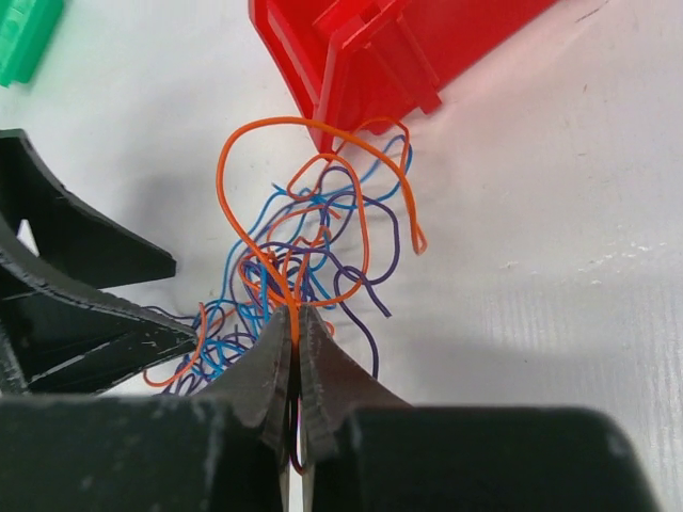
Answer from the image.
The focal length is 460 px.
The surface at column 167, row 250 lies at roughly 32 centimeters from the camera.
Looking through the camera, the surface at column 392, row 353 is about 23 centimeters away.
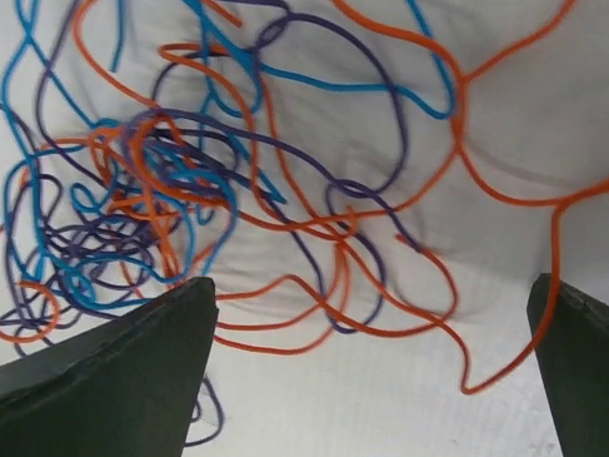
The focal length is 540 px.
The surface at column 101, row 182 lies at roughly 21 centimeters from the camera.
Looking through the camera, the surface at column 317, row 122 is about 16 centimeters away.
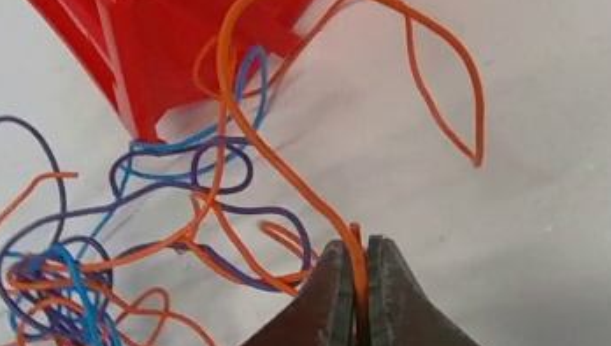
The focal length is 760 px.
The surface at column 323, row 27 lies at roughly 27 centimeters from the camera.
Looking through the camera, the surface at column 136, row 222 is about 30 centimeters away.
